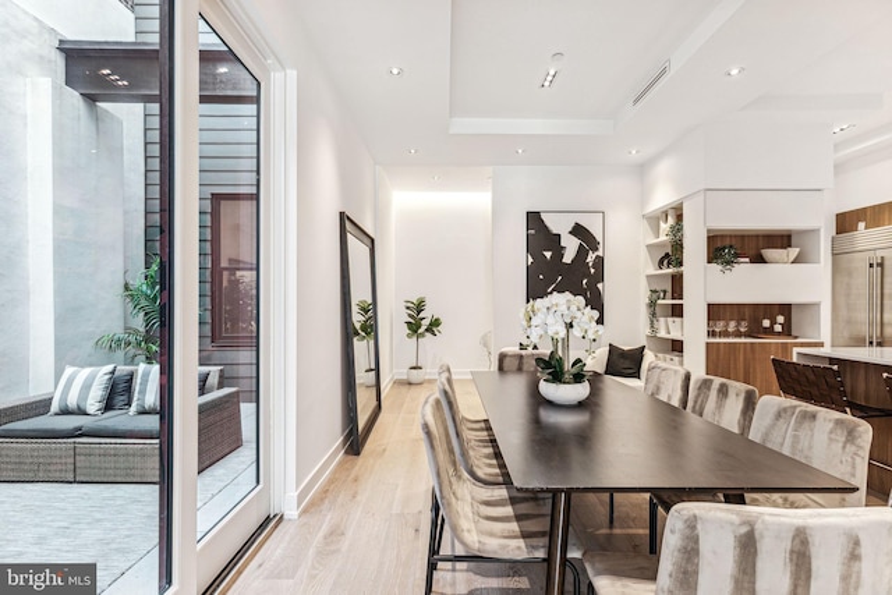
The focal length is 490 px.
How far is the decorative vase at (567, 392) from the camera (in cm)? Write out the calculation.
Edge pixels: (538, 391), (590, 392)
Real span ≈ 24.7 cm
Span in the image = √((590 − 538)² + (392 − 391)²) = 52 px
Distance = focal length × real span ÷ span in the image = 490 × 24.7 ÷ 52 = 232.8 cm
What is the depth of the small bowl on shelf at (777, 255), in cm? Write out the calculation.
Edge pixels: (760, 252), (800, 252)
Real span ≈ 37.5 cm
Span in the image = 800 − 760 = 40 px
Distance = focal length × real span ÷ span in the image = 490 × 37.5 ÷ 40 = 459.4 cm
